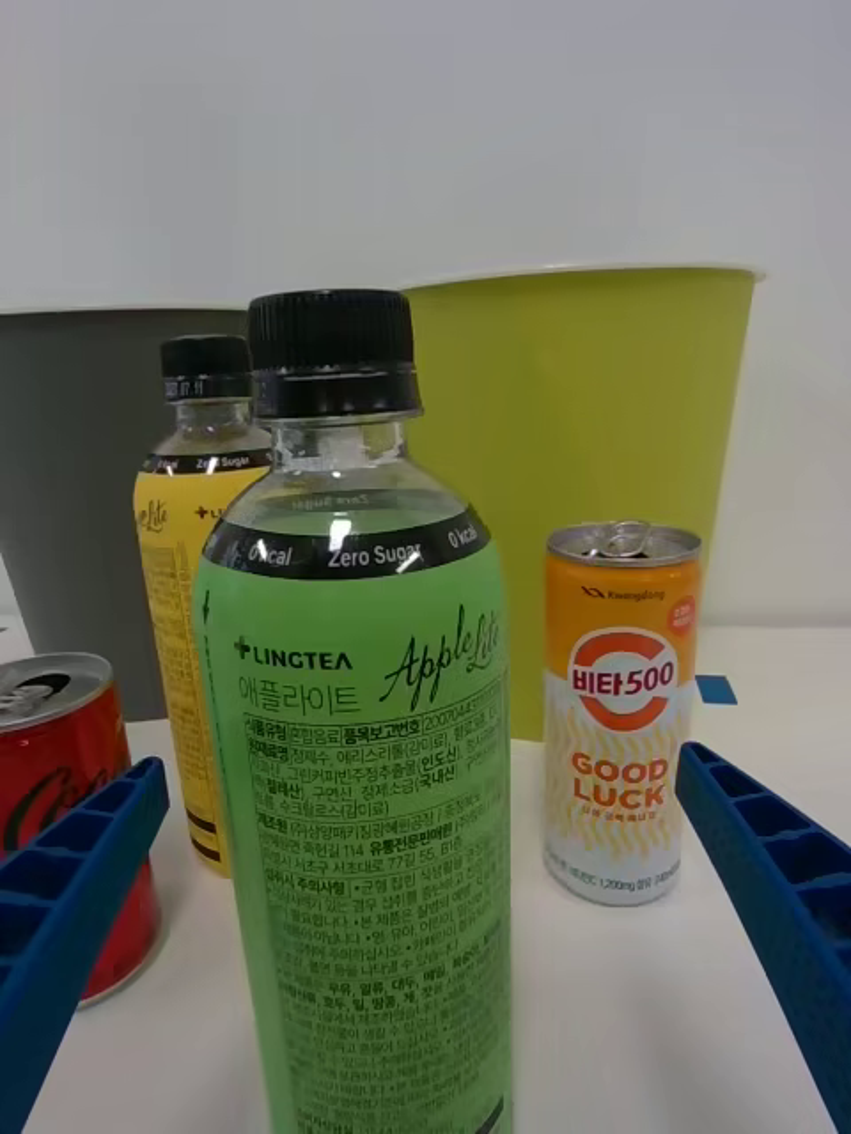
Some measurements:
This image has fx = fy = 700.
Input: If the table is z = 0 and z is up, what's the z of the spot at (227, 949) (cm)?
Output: 0.0
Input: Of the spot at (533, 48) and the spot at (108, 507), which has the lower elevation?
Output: spot at (108, 507)
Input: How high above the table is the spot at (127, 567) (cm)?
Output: 9.7
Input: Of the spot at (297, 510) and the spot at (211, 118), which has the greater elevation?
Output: spot at (211, 118)
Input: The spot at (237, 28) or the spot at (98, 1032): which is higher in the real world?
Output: spot at (237, 28)
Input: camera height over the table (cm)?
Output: 19.6
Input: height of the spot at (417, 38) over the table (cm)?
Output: 38.2
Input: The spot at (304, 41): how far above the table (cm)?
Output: 38.7
